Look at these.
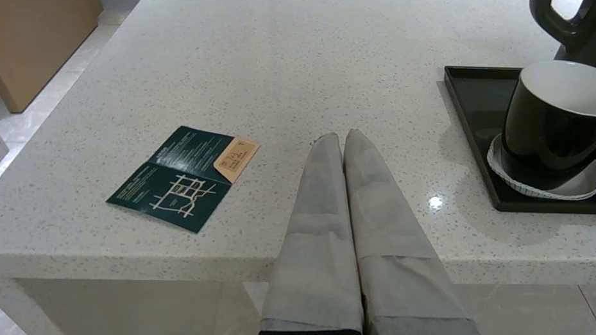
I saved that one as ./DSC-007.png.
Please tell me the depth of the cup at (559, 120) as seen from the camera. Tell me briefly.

330 mm, roughly.

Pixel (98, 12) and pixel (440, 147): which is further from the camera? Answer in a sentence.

Pixel (98, 12) is more distant.

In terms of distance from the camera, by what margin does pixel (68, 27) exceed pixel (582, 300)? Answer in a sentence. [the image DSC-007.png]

It's 1193 mm farther away.

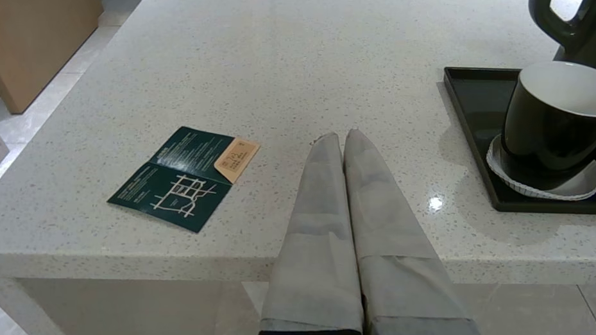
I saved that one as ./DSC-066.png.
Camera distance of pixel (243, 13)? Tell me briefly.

727 mm, roughly.

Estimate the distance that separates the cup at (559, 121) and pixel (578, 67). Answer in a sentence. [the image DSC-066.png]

My estimate is 83 mm.

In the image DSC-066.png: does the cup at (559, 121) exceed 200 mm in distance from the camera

yes

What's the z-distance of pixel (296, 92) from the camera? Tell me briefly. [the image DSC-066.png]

Roughly 535 mm.

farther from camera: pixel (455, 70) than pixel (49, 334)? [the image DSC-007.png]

yes

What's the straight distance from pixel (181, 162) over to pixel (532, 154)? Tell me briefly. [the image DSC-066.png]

337 mm

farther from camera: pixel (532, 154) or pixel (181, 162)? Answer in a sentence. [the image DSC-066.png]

Pixel (181, 162) is the more distant one.

